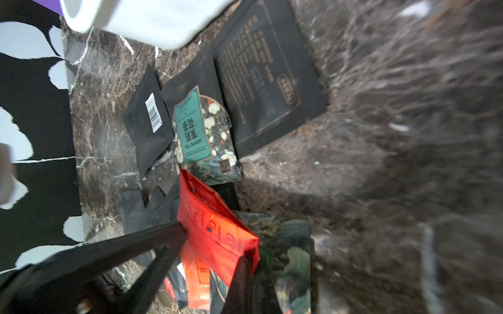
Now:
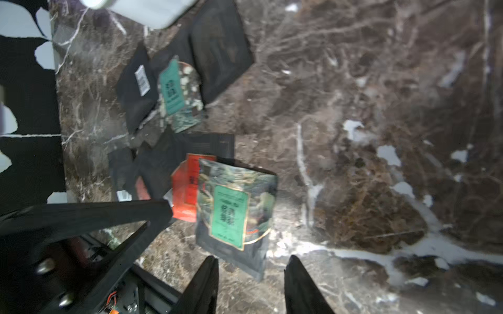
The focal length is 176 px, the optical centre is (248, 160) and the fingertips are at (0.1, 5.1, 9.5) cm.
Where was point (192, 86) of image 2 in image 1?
[220, 132]
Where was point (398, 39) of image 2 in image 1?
out of view
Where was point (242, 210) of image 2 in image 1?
out of view
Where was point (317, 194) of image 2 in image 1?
out of view
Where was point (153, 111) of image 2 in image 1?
[168, 152]
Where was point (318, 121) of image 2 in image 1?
[484, 233]
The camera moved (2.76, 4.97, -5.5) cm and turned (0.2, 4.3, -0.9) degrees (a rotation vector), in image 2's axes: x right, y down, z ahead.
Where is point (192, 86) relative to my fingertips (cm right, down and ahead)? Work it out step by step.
Same point in image 1: (220, 132)
Lens distortion: small, but non-square pixels can throw off triangulation
Depth ≈ 17.4 cm
Right of the camera ≈ -5.6 cm
Down from the camera ≈ -6.8 cm
Offset = (right, down, depth) − fingertips = (-5.6, -6.8, 17.4) − (0.1, 5.1, 9.5) = (-5.7, -11.9, 7.9) cm
Is that point where the fingertips would close? no
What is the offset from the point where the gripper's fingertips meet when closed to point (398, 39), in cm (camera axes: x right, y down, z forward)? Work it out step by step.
Same point in image 1: out of view, so can't triangulate
Depth ≈ 9.7 cm
Right of the camera ≈ 8.3 cm
Down from the camera ≈ -6.2 cm
Offset = (right, down, depth) − fingertips = (8.3, -6.2, 9.7) − (0.1, 5.1, 9.5) = (8.2, -11.3, 0.2) cm
Is that point where the fingertips would close? no
